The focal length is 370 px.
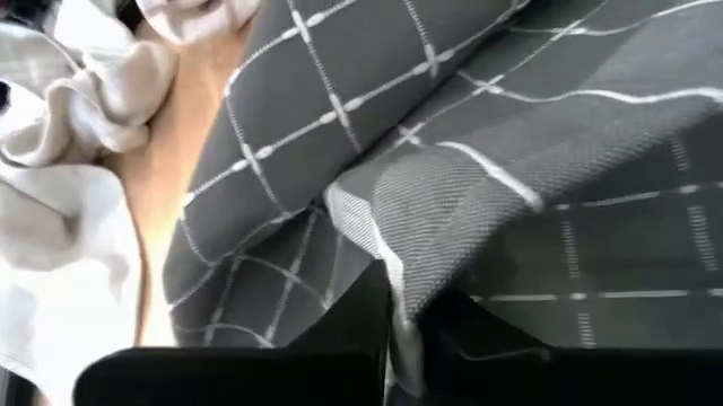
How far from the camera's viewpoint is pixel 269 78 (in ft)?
0.457

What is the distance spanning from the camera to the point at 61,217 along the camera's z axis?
314 millimetres

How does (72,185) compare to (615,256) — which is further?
(72,185)

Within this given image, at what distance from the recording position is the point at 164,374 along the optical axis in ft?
0.111

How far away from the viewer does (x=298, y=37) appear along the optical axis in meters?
0.135

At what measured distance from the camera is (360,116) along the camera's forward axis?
5.78 inches

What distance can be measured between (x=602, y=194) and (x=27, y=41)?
45.5 centimetres

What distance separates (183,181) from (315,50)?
185mm

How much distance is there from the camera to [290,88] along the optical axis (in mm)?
141

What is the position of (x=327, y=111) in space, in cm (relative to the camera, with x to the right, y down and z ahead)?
(-1.5, -3.8, 14.5)

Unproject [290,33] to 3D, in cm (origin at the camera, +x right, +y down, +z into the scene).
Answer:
(-2.7, -6.4, 13.5)

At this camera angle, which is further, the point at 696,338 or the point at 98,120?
the point at 98,120

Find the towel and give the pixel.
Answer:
(453, 203)

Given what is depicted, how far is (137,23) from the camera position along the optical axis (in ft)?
1.287

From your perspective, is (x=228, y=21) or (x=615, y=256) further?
(x=228, y=21)

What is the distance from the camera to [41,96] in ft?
1.054

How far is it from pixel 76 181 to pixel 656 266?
0.401 meters
